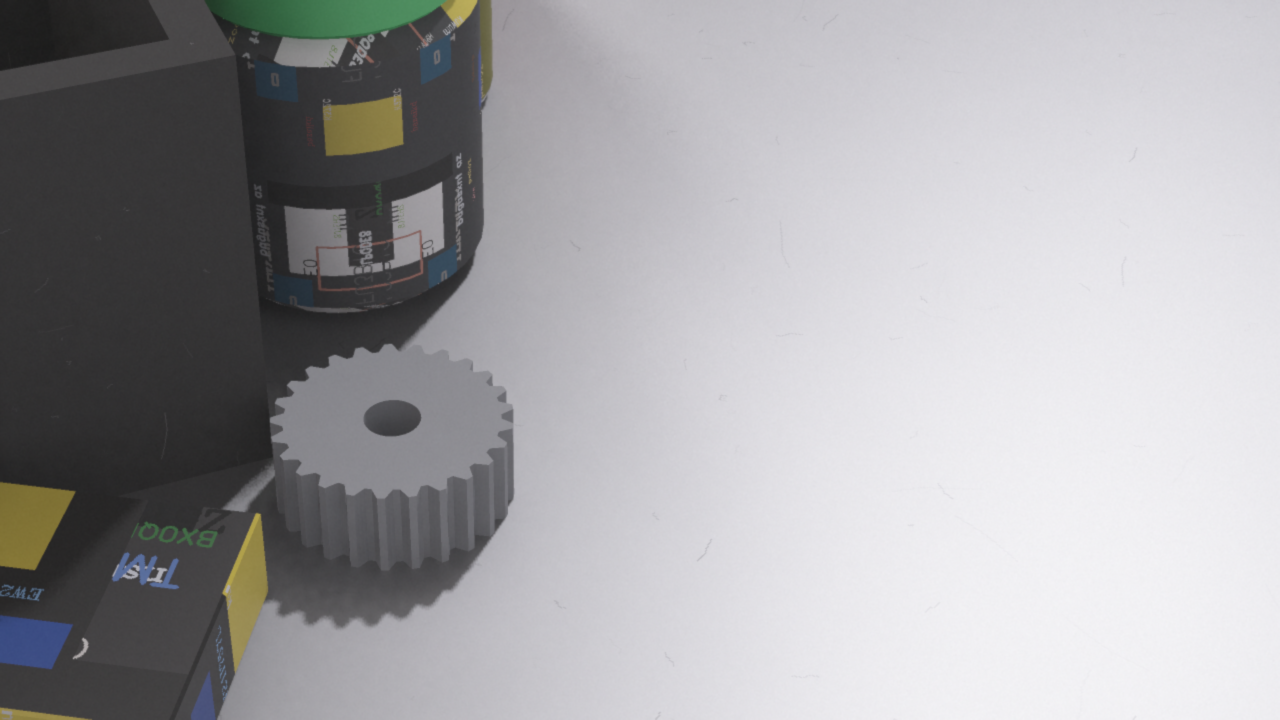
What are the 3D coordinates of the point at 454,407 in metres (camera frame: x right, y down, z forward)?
(-0.047, 0.012, 0.588)

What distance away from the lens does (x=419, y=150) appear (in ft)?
2.059

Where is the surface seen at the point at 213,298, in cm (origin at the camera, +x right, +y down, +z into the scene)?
(-10.4, -1.5, 57.0)

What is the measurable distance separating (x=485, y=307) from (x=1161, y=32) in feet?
0.897

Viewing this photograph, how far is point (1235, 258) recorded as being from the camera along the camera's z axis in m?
0.689

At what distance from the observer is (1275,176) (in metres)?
0.724

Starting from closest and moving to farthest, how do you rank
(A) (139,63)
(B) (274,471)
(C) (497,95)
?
(A) (139,63) → (B) (274,471) → (C) (497,95)

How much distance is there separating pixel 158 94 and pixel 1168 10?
40.3cm

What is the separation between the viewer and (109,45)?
623 mm

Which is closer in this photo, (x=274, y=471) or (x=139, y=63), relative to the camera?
(x=139, y=63)

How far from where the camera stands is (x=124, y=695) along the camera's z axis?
50.4 cm

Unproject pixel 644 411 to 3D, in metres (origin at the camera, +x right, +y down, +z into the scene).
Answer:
(0.001, 0.014, 0.626)

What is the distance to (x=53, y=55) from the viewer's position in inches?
28.58

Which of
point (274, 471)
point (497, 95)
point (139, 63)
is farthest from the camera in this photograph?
point (497, 95)

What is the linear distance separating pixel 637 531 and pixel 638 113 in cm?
19.7

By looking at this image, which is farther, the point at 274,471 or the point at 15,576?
the point at 274,471

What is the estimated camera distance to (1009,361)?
25.47 inches

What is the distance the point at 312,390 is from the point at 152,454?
43mm

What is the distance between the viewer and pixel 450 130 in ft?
2.080

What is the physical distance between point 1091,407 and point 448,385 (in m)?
0.174

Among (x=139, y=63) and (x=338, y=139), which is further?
(x=338, y=139)

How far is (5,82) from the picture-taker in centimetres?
52.2
